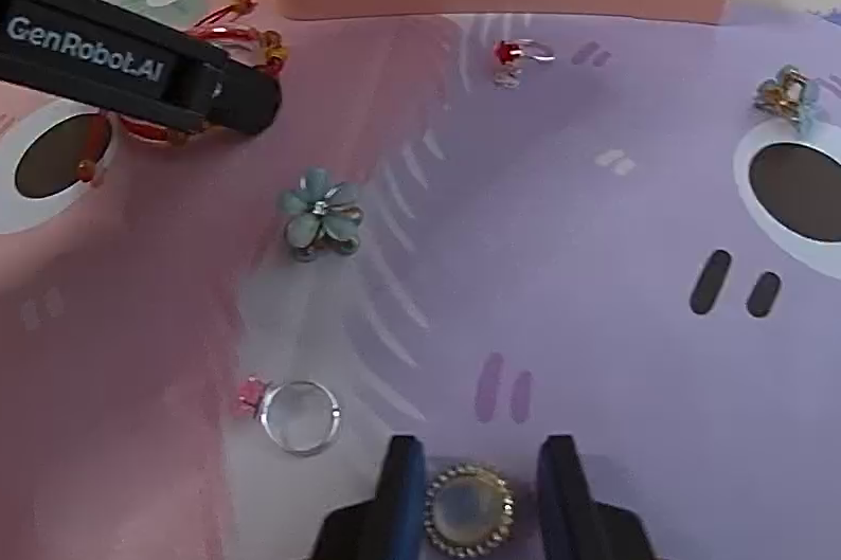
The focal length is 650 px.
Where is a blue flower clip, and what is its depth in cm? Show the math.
Location: (321, 214)
Opposite edges: (284, 216), (363, 211)
Size in the image = sqrt((363 - 284)^2 + (216 - 211)^2) = 79 px
Real size: about 2.0 cm
Depth = focal length * real size / size in the image = 650 * 2.0 / 79 = 16.5 cm
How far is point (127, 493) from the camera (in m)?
0.126
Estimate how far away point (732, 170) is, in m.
0.180
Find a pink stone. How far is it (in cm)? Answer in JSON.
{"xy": [296, 415], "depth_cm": 13.8}
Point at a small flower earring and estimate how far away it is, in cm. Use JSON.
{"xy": [786, 93], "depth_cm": 18.9}
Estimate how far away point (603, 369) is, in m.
0.145
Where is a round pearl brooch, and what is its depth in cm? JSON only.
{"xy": [470, 509], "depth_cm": 12.5}
